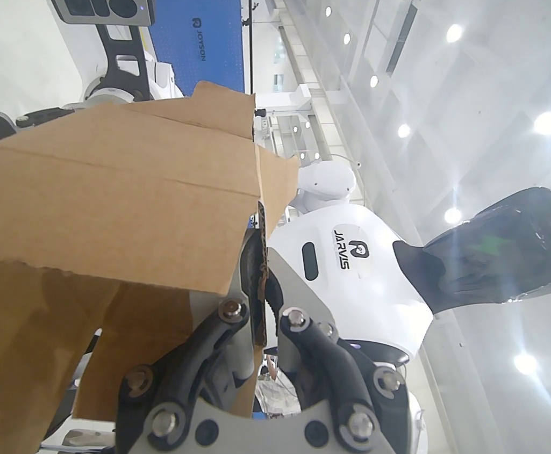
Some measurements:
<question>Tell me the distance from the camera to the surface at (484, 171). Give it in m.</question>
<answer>Roughly 3.56m</answer>
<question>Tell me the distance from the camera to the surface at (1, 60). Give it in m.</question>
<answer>Roughly 0.34m</answer>
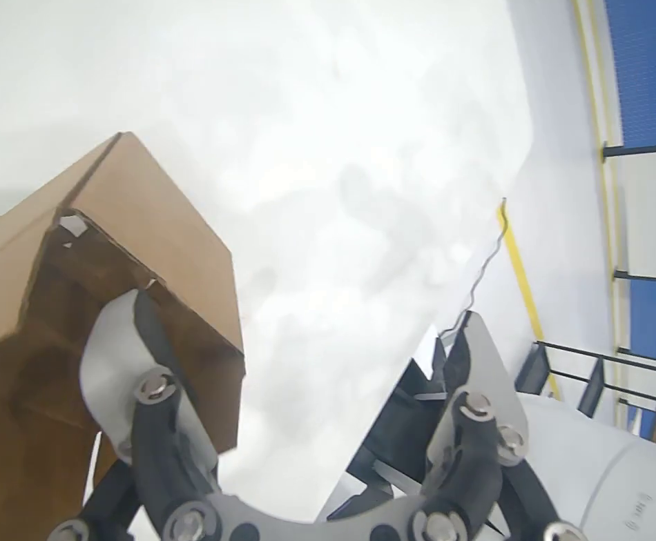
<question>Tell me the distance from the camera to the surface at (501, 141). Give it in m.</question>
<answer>Roughly 0.49m</answer>
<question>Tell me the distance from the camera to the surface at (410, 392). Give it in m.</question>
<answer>Roughly 0.84m</answer>
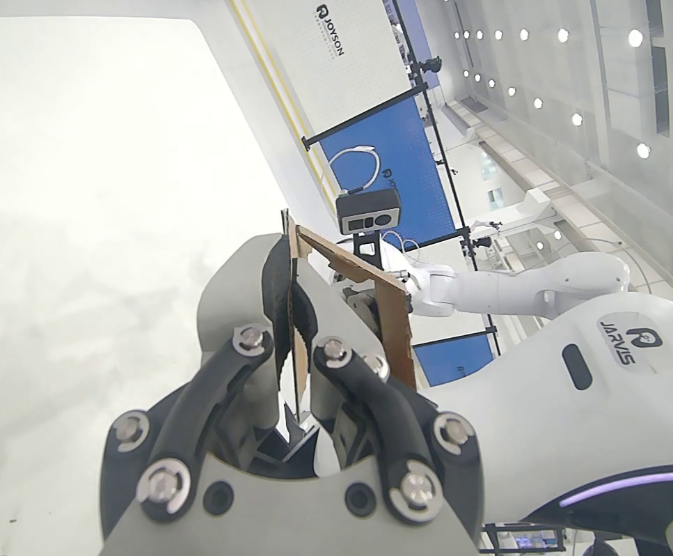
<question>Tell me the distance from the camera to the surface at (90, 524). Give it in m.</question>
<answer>Roughly 0.24m</answer>
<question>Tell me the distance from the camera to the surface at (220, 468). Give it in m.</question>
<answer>Roughly 0.06m</answer>
